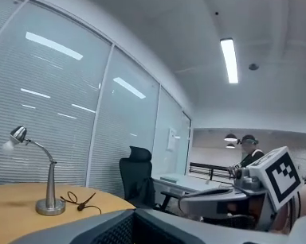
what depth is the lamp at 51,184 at Roughly 37.1 centimeters.
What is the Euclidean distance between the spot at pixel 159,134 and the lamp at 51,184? Around 179.9 centimeters, point to point.
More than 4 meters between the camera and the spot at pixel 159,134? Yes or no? no
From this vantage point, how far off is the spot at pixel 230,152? 427.0 centimeters, roughly.
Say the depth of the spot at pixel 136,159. Estimated at 124.8 centimeters.
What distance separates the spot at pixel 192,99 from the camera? It's roughly 389.7 centimeters from the lens.
